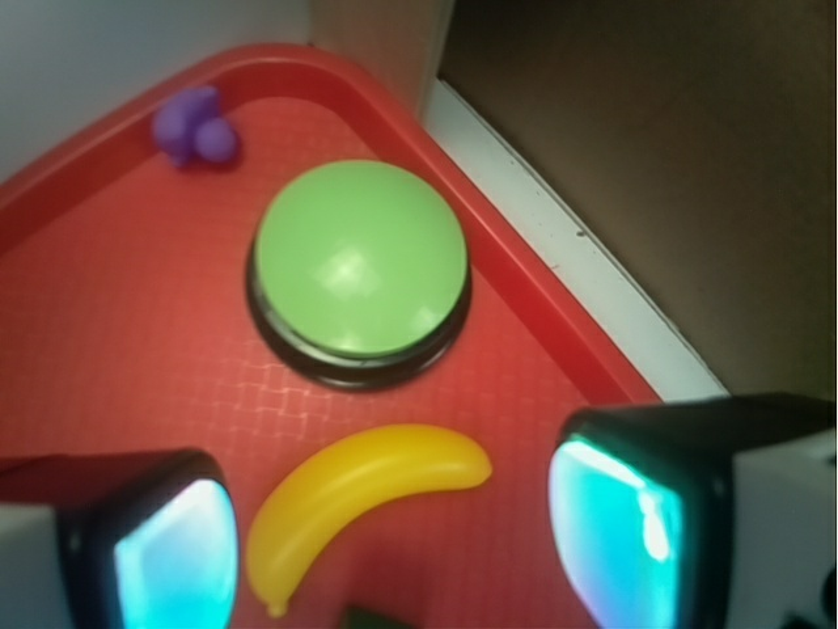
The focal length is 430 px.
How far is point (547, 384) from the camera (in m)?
0.174
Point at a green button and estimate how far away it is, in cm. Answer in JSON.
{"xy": [362, 258], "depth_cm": 13.8}
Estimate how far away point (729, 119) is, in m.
0.127
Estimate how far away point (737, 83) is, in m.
0.118
